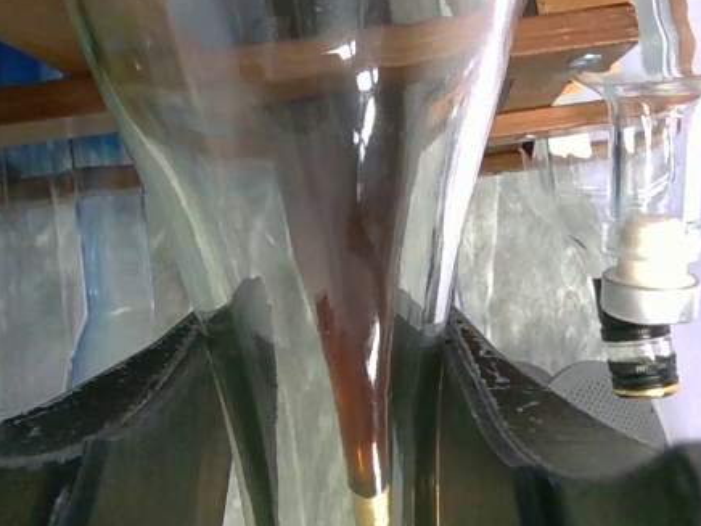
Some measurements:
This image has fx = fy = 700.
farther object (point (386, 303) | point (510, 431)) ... point (386, 303)
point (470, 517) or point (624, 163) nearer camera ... point (470, 517)
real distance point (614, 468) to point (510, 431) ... 1.7cm
